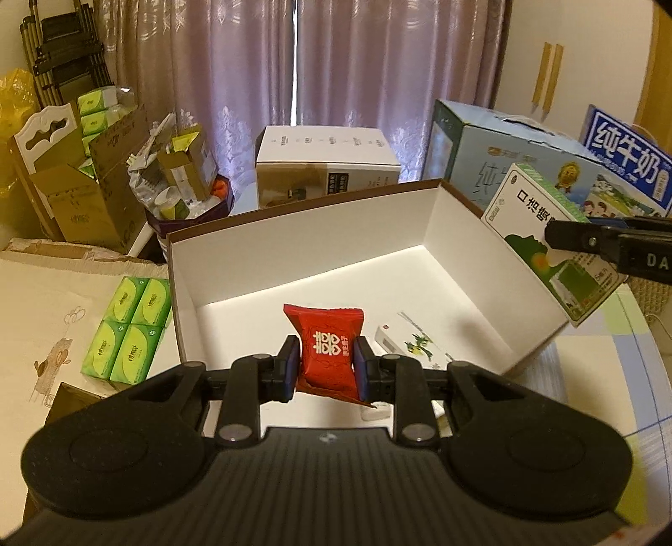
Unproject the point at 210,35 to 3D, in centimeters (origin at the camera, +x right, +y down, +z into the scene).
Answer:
(-50.3, -99.2, 100.1)

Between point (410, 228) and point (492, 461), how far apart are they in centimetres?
39.7

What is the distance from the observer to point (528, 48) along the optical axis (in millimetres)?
698

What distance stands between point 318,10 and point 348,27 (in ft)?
0.451

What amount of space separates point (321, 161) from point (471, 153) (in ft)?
0.629

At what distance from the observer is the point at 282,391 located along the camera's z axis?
0.101m

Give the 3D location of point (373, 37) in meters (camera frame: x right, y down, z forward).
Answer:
(0.180, -0.919, 1.003)

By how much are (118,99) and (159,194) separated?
0.501 metres

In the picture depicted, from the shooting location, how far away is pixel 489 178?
37.5 cm

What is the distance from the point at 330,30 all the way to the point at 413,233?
3.497 ft

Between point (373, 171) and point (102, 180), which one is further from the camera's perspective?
point (102, 180)

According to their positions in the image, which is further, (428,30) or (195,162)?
(428,30)

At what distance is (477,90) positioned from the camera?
1031mm

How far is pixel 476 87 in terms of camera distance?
1022 millimetres

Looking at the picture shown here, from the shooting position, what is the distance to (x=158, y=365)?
0.985 ft

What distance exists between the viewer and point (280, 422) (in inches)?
10.59

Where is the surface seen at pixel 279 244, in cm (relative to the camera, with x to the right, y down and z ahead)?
(-5.4, -2.5, 34.5)

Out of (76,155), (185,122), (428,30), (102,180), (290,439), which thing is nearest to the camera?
(290,439)

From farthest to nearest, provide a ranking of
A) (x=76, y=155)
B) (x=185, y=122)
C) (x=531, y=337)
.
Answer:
(x=185, y=122), (x=76, y=155), (x=531, y=337)

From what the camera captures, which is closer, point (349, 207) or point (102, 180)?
point (349, 207)

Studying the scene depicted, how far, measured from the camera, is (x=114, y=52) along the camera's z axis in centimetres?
102.4

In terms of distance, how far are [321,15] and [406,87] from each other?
0.468m

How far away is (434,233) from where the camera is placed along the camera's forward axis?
0.428m
